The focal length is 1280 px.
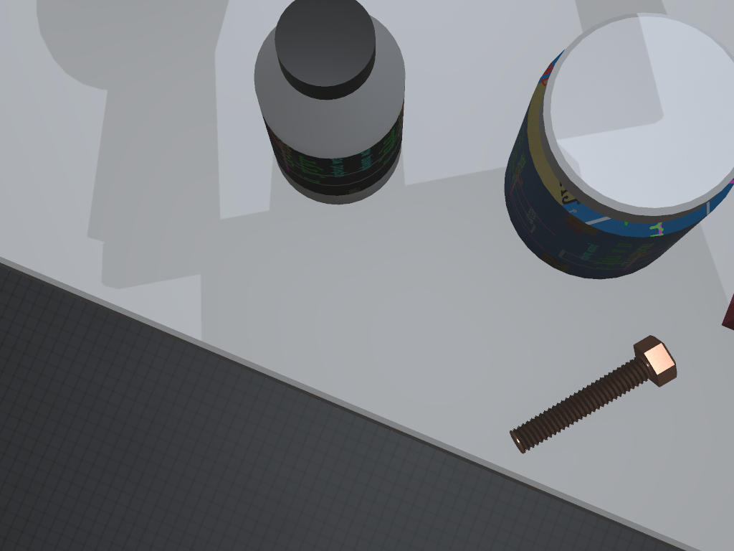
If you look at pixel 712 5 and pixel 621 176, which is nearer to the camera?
pixel 621 176

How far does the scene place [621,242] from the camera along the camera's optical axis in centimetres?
40.8

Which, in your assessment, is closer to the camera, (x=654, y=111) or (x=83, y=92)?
(x=654, y=111)

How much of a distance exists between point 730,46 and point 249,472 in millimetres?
759

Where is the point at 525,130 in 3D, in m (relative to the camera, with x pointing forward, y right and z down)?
(0.413, 0.051, -0.047)

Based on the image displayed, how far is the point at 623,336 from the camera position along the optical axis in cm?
47.8

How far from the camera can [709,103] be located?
386 mm

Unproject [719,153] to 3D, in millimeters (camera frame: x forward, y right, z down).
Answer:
(383, 105, -36)

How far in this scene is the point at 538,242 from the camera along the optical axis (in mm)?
459

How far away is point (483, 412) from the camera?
474 mm

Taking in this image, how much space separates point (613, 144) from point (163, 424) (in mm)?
848

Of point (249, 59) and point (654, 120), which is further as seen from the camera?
point (249, 59)

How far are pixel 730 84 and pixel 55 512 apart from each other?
90.7 centimetres

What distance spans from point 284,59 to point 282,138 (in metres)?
0.044

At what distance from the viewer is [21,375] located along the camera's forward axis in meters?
1.180

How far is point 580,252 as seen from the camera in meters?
0.437

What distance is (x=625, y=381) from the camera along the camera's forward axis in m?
0.463
